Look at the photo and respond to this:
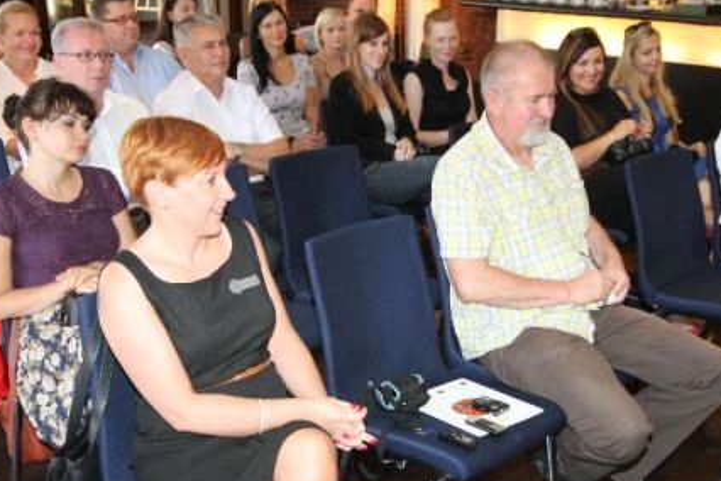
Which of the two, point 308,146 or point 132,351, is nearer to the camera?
point 132,351

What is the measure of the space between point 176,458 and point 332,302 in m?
0.65

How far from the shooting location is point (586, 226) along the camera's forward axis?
306 centimetres

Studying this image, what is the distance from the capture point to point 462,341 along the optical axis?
9.47ft

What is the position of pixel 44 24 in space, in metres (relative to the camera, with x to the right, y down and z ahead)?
(-3.19, -2.18, 10.30)

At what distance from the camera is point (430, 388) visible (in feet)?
8.89

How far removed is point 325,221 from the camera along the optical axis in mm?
3653

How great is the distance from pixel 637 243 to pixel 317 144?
6.32ft

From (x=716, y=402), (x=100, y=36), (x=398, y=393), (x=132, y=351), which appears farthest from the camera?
(x=100, y=36)

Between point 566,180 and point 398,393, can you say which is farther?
point 566,180

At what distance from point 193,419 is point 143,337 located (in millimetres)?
196

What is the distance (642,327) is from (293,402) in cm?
136

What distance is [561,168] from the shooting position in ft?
9.85

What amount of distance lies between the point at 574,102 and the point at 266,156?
4.43ft

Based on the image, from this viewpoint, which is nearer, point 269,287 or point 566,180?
point 269,287

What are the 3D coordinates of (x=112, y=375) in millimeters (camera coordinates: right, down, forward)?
(-529, 289, 2141)

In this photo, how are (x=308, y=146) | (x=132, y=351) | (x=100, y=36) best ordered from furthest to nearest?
1. (x=308, y=146)
2. (x=100, y=36)
3. (x=132, y=351)

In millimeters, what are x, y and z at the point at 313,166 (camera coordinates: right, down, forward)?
(-167, -266, 3627)

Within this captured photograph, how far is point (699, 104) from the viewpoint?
6.55 meters

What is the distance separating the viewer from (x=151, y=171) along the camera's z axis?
2.14m

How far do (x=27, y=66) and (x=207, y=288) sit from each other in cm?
269

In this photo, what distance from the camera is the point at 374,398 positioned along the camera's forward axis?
2579 millimetres

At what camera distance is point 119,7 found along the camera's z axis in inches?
184
